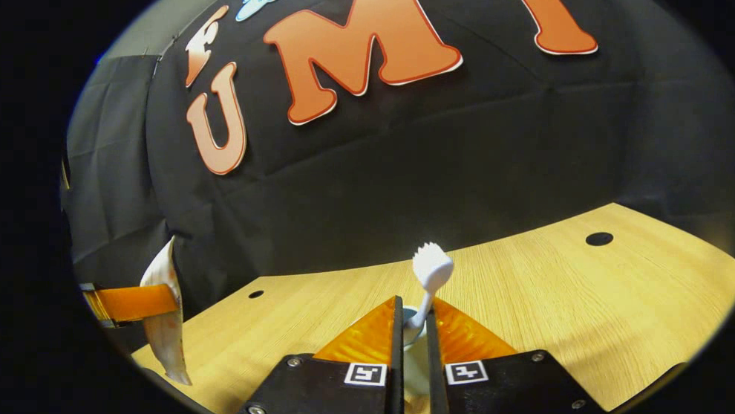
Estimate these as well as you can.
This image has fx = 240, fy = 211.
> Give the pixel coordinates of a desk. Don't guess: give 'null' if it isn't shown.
[562, 295]
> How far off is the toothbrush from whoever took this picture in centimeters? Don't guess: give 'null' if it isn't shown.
11.0 centimetres.
